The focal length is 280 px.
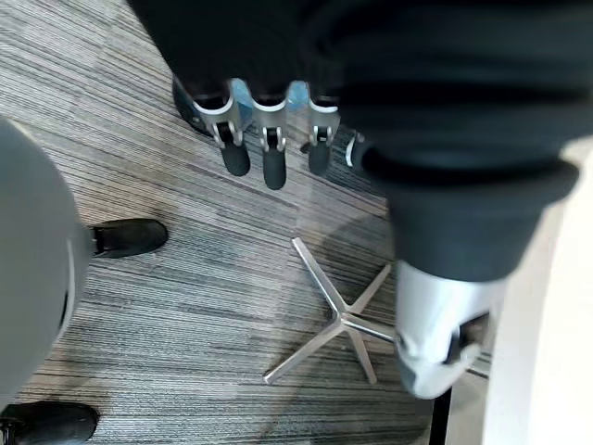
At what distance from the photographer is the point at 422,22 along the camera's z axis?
4.2 centimetres

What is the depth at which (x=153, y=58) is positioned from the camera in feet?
1.789

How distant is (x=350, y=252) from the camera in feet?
2.473

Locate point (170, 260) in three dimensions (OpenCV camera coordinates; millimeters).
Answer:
(-270, 61, 550)

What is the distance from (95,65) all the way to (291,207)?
45.7 cm

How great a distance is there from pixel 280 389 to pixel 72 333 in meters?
0.423

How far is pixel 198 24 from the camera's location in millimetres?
56

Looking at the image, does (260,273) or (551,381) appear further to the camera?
(260,273)

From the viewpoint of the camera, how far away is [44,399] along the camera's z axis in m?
0.450

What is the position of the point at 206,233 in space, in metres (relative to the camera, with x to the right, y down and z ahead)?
(-0.210, 0.009, 0.583)

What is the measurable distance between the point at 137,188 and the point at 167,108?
0.556 feet

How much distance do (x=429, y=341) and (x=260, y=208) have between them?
0.592 metres

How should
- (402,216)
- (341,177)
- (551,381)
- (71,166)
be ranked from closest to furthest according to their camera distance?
(402,216) < (551,381) < (71,166) < (341,177)

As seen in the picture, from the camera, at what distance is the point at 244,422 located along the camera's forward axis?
599 mm

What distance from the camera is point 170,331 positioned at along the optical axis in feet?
1.791

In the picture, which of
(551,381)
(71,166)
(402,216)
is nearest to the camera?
(402,216)

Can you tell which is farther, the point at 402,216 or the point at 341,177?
the point at 341,177

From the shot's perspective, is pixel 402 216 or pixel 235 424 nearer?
pixel 402 216

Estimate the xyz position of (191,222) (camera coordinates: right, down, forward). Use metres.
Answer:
(-0.236, -0.014, 0.570)

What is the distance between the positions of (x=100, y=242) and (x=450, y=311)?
1.777ft

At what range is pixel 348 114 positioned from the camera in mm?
58

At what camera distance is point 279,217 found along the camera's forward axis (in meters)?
0.663

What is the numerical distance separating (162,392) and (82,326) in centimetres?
19.2
